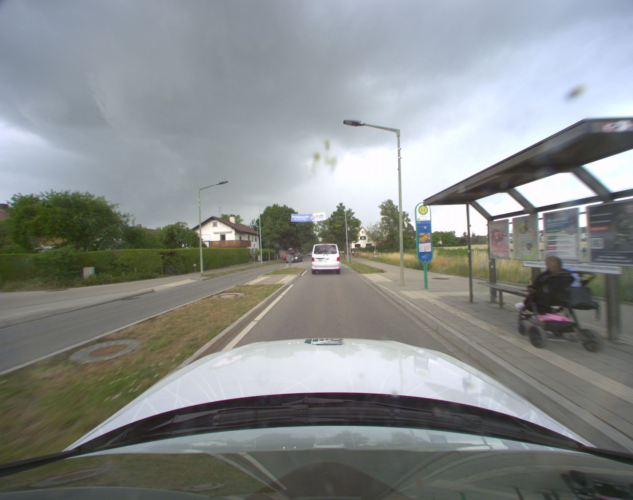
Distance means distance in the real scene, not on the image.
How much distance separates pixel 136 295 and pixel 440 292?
38.5 feet

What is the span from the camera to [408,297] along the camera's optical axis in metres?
6.53

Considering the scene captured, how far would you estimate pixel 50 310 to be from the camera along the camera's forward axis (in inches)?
272

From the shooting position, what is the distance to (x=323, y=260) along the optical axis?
47.9 ft

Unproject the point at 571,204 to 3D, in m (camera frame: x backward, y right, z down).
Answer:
(-3.96, 4.19, -0.73)

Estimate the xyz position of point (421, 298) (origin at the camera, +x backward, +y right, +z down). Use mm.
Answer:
(-6430, 2736, 1335)

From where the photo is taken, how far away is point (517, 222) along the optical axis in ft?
16.3

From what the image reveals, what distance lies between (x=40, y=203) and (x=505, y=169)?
74.9 feet

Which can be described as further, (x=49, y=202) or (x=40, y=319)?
(x=49, y=202)

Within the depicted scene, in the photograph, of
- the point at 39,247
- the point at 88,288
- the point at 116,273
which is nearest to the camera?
the point at 88,288

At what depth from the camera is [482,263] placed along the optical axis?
39.8 feet

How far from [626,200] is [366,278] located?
9.46 metres

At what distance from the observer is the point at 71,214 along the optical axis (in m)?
16.4

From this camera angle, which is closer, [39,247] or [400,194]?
[400,194]

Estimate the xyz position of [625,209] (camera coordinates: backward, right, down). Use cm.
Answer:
(-317, 408, -51)

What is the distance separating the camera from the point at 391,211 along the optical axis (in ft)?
252

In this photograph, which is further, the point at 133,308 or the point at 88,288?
the point at 88,288

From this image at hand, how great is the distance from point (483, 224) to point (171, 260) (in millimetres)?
18851

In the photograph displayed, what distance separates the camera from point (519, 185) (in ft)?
14.7

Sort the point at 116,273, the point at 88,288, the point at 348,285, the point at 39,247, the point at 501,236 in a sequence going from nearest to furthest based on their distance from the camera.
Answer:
the point at 501,236 → the point at 348,285 → the point at 88,288 → the point at 116,273 → the point at 39,247

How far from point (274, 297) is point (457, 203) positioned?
19.4 feet

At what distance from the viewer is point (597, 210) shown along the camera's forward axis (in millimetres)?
3479

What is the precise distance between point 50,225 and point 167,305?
14.4m
